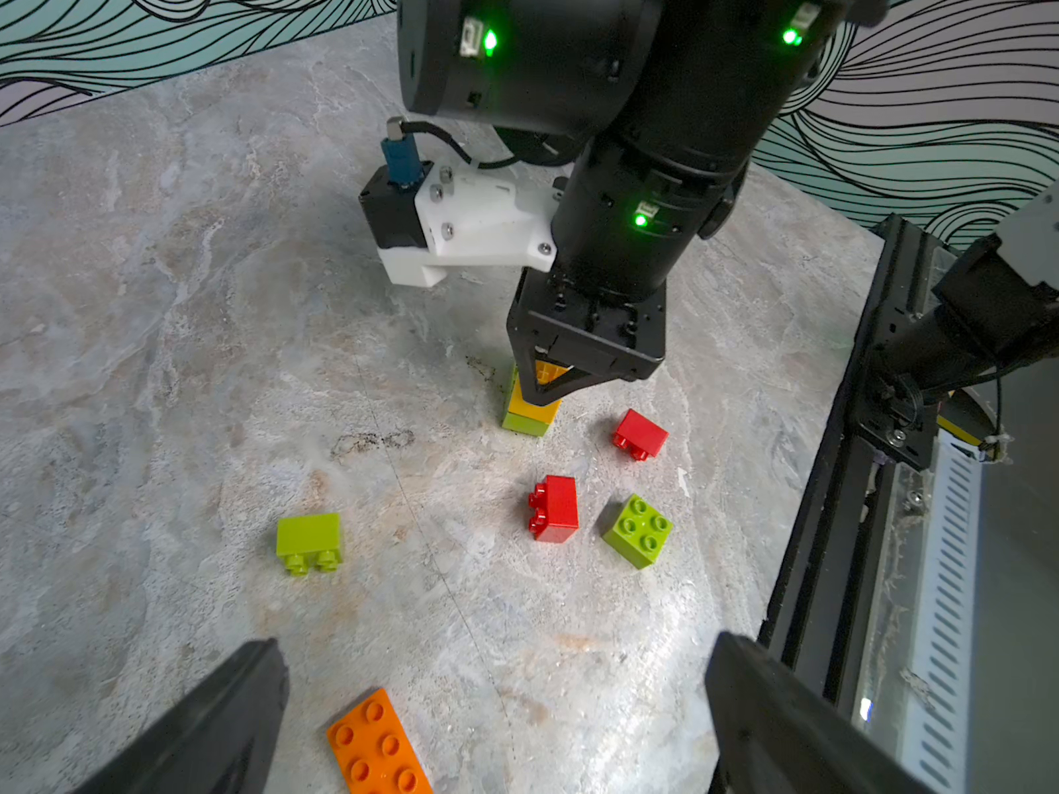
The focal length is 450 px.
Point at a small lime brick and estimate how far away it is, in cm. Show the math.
Pixel: (637, 536)
Opposite edges: (621, 555), (657, 511)
Size in pixels = √((657 - 621)² + (555 - 511)²) = 57 px
Actual size ≈ 3.6 cm
Distance = focal length · actual size / size in pixels = 450 · 3.6 / 57 = 28.4 cm
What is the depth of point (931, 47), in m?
0.505
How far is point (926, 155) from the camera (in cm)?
55.7
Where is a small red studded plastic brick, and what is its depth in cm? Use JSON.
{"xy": [552, 500], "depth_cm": 27.8}
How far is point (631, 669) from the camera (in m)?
0.268
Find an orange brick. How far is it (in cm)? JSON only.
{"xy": [372, 748], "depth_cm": 21.8}
